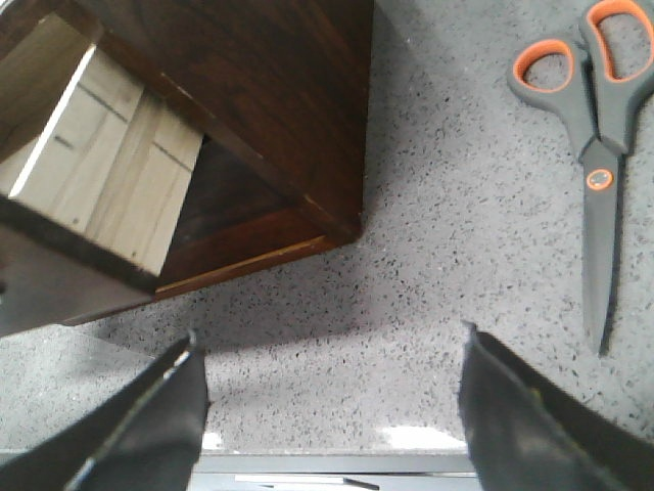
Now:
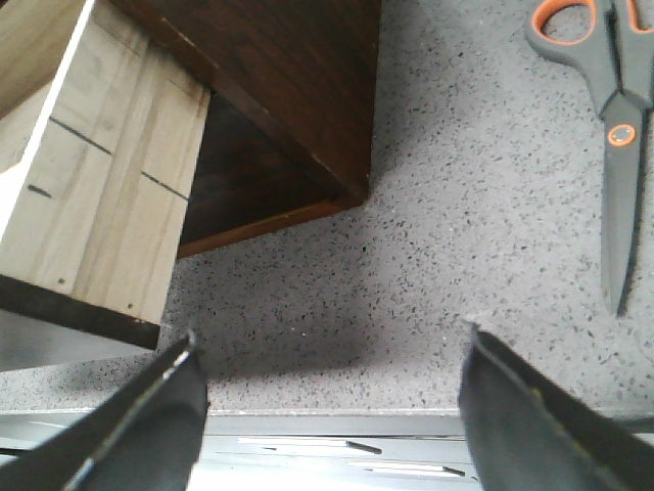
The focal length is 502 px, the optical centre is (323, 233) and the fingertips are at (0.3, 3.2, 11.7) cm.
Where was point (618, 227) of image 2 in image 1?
[598, 268]
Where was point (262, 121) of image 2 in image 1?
[256, 165]
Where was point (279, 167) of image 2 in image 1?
[273, 207]
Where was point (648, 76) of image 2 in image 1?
[623, 123]
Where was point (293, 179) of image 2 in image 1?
[287, 218]
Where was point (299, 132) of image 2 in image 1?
[293, 174]
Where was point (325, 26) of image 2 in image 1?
[317, 73]
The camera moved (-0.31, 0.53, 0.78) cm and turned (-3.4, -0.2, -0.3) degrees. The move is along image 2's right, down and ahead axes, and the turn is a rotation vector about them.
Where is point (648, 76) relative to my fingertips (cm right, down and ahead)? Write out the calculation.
Match in image 1: (623, 123)
Lens distortion: small, but the shift is too small to rely on once the turn is undone
Estimated depth: about 22.9 cm
Right of the camera = (x - centre x) * depth / focal length = (648 - 323) * 22.9 / 502 = 14.8 cm
Down from the camera = (y - centre y) * depth / focal length = (76 - 233) * 22.9 / 502 = -7.2 cm
Offset = (right, down, depth) - fingertips = (14.8, -7.2, 22.9) - (0.3, 3.2, 11.7) = (14.5, -10.4, 11.2) cm
Between the fingers? no
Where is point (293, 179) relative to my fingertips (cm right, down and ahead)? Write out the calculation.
Match in image 1: (287, 218)
Lens distortion: small
Without the rotation = (287, 218) rotated by (3.4, 0.2, 0.3) degrees = (289, 188)
Parallax in y = 188 - 179 = 9 px, too small to triangulate
Estimated depth: about 28.8 cm
Right of the camera = (x - centre x) * depth / focal length = (293 - 323) * 28.8 / 502 = -1.7 cm
Down from the camera = (y - centre y) * depth / focal length = (179 - 233) * 28.8 / 502 = -3.1 cm
Offset = (right, down, depth) - fingertips = (-1.7, -3.1, 28.8) - (0.3, 3.2, 11.7) = (-2.0, -6.3, 17.1) cm
Between the fingers? no
